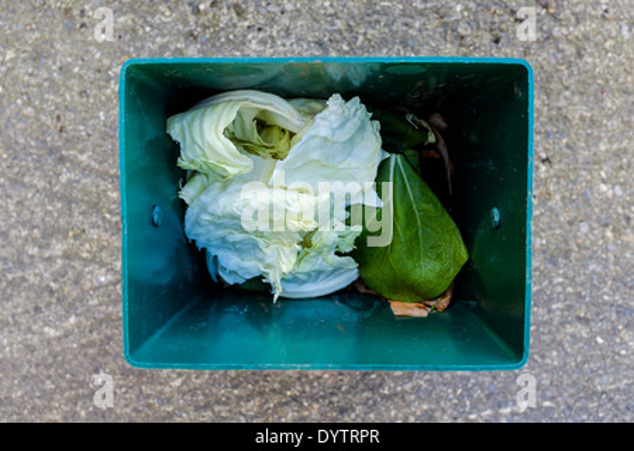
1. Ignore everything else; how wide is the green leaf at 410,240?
About 3in
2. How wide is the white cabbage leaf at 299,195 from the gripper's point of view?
About 6in
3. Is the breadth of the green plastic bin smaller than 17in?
Yes
